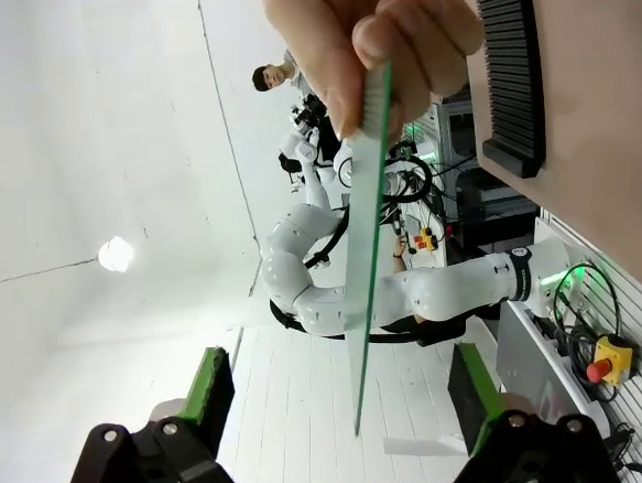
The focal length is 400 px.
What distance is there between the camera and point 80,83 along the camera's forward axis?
4.382 metres

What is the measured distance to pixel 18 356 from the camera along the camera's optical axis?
389.6 centimetres

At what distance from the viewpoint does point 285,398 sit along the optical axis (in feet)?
11.030

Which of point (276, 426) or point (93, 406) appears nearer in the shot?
point (276, 426)

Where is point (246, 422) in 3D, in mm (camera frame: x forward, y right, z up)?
(3157, -656, -1574)

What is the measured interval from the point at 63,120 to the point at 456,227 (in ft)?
17.245

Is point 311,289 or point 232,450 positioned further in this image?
point 232,450

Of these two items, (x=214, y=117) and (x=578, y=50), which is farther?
(x=214, y=117)

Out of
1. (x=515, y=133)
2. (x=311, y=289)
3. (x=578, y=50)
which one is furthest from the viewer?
(x=311, y=289)

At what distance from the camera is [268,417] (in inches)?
125.51

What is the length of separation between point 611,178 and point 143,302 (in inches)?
224.63

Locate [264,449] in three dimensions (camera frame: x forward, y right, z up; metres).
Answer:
(2.875, -0.459, -1.676)

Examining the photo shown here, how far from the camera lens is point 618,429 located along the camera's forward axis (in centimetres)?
59.7

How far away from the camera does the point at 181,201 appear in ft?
17.491

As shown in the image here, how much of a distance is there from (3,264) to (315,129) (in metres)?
4.646

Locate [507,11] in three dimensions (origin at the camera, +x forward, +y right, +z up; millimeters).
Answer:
(544, 317, 394)

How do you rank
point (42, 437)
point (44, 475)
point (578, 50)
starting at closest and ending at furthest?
1. point (578, 50)
2. point (44, 475)
3. point (42, 437)

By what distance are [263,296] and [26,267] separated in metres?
3.399

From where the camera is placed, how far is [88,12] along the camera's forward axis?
13.016ft

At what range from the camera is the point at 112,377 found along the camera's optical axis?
12.756 feet

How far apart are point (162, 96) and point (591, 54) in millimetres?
5184

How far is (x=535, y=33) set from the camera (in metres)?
0.508

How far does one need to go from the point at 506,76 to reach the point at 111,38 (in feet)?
17.309
